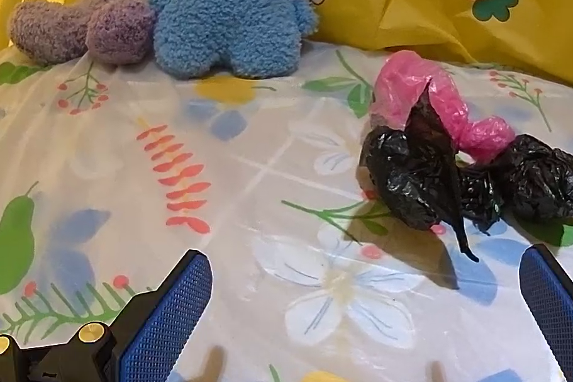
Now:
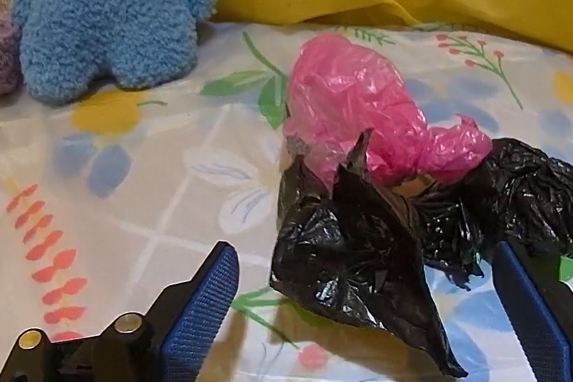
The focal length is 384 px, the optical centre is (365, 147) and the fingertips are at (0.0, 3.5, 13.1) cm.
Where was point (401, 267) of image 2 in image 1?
[442, 178]
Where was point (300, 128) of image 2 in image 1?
[382, 109]
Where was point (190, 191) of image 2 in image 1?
[293, 146]
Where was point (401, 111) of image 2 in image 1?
[453, 103]
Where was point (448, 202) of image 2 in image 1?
[479, 171]
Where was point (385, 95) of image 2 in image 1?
[442, 93]
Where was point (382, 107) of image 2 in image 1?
[439, 98]
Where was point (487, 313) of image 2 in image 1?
[500, 250]
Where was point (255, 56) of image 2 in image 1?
[345, 68]
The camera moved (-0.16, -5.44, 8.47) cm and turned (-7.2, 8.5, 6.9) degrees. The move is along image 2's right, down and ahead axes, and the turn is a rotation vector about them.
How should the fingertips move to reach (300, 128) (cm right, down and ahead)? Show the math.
Match in image 1: (382, 109)
Lens distortion: small
Without the rotation = (382, 109) rotated by (7.2, -8.5, -6.9) degrees = (317, 61)
Disparity in y = 61 - 128 = -67 px
Pixels from centre = 61 - 147 = -86 px
Depth = (focal length * move down - pixels from centre * move ahead) / disparity = (384 * (-5.44) - (-86) * 8.47) / (-67) = (-2088.96 - (-728.42)) / (-67) = -1360.54 / (-67) = 20.3 cm
Right of the camera = (x - centre x) * depth / focal length = (300 - 365) * 20.3 / 384 = -3.4 cm
Down from the camera = (y - centre y) * depth / focal length = (128 - 147) * 20.3 / 384 = -1.0 cm
From the fingertips = (right, down, depth) - fingertips = (-3.4, -1.0, 20.3) - (0.0, 3.5, 13.1) = (-3.4, -4.5, 7.2) cm
Would closing now pinch that exact spot? no
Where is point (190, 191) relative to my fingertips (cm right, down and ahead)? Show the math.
Match in image 1: (293, 146)
Lens distortion: significant, but it mostly cancels in the depth
Without the rotation = (293, 146) rotated by (7.2, -8.5, -6.9) degrees = (229, 109)
Disparity in y = 109 - 191 = -82 px
Pixels from centre = 109 - 147 = -38 px
Depth = (focal length * move down - pixels from centre * move ahead) / disparity = (384 * (-5.44) - (-38) * 8.47) / (-82) = (-2088.96 - (-321.86)) / (-82) = -1767.1 / (-82) = 21.5 cm
Right of the camera ~ -10.7 cm
Down from the camera ~ 2.7 cm
From the fingertips = (right, down, depth) - fingertips = (-10.7, 2.7, 21.5) - (0.0, 3.5, 13.1) = (-10.7, -0.8, 8.4) cm
Would closing now pinch that exact spot? no
